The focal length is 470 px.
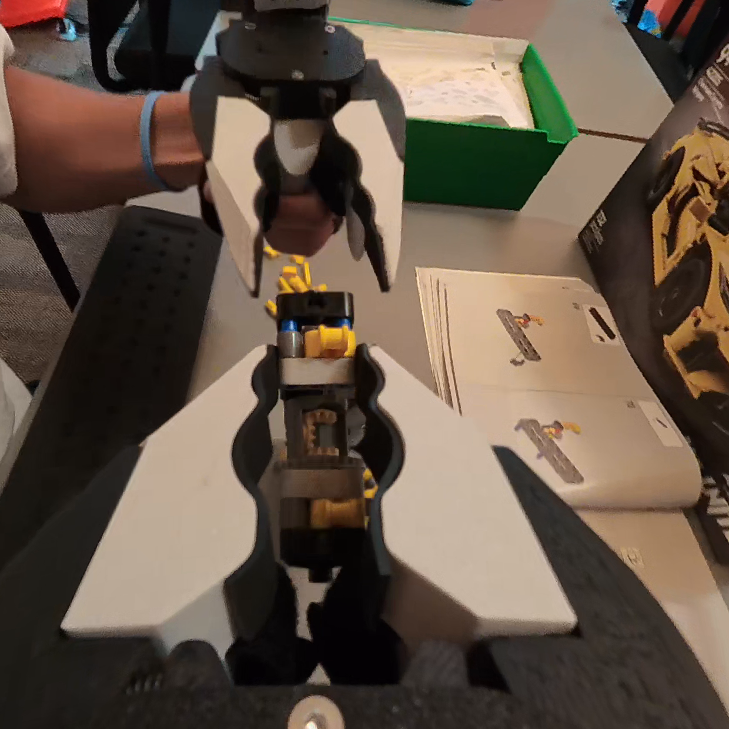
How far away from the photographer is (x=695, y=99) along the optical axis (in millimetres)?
468

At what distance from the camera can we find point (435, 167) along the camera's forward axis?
0.560 meters

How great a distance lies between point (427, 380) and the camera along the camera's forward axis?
0.443 meters

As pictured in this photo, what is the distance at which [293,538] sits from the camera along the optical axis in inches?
4.56

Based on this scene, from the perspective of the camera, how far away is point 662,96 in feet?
2.871

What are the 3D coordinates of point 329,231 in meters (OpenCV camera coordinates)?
(-0.024, -0.079, 0.300)

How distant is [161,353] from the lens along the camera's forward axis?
0.382 metres

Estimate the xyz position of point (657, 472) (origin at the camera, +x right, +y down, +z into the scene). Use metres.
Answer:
(0.228, 0.089, 0.391)

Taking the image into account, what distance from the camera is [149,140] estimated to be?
1.133ft

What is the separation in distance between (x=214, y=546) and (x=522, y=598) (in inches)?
1.80

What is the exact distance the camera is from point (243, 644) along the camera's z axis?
27.5 centimetres

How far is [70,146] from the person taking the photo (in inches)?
14.08

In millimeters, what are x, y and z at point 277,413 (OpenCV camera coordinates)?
(-76, 43, 386)

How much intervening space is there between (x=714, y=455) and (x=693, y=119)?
0.967ft

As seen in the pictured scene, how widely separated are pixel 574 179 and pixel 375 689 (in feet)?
2.439
